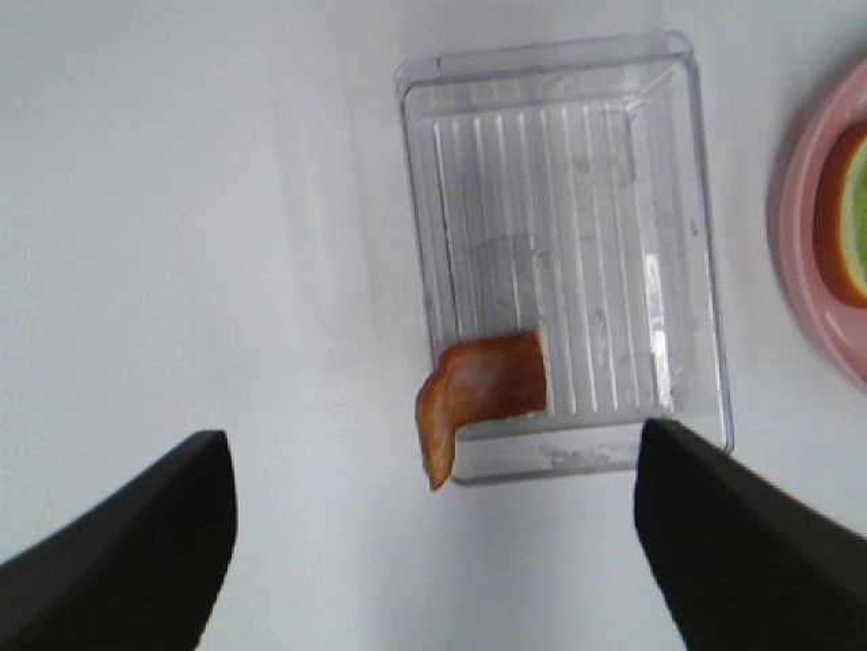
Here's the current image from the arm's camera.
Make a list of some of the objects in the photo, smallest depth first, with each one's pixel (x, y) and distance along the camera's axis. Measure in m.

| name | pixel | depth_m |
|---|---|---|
| brown toy food | [487, 379] | 0.345 |
| pink plate | [839, 328] | 0.346 |
| clear plastic tray | [560, 191] | 0.346 |

